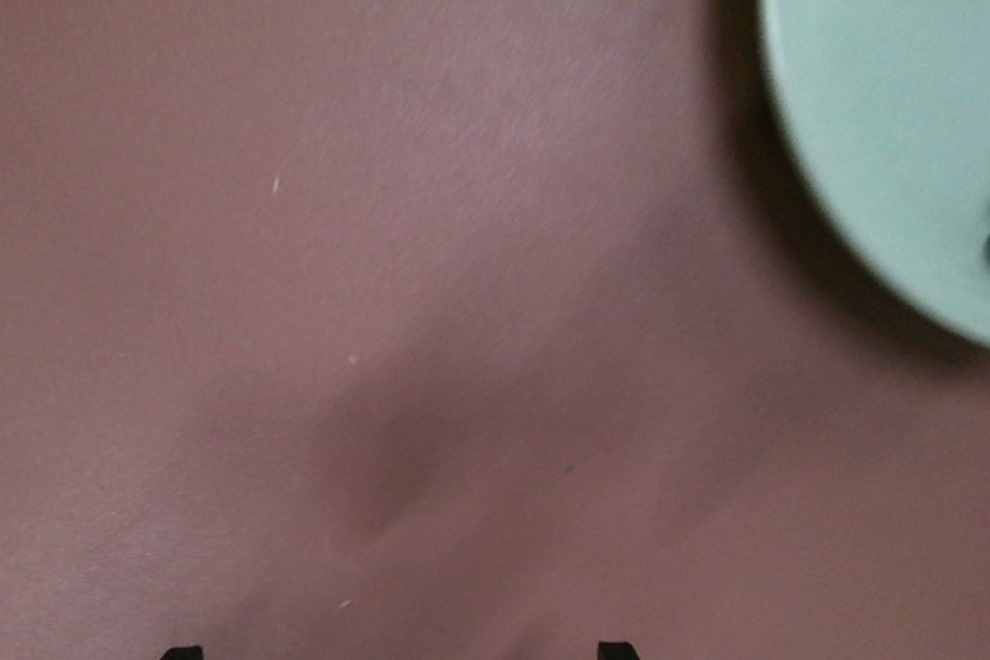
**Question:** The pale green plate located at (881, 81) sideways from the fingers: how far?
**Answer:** Around 13.0 cm right.

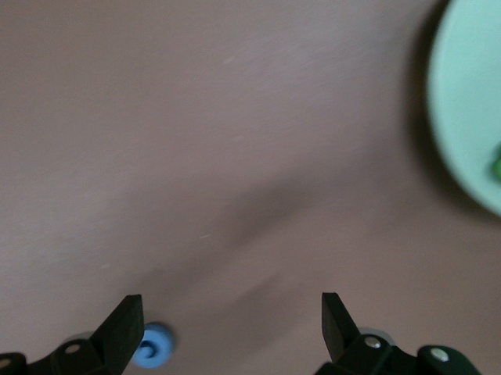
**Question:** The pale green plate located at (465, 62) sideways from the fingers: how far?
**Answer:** Around 15.6 cm right.

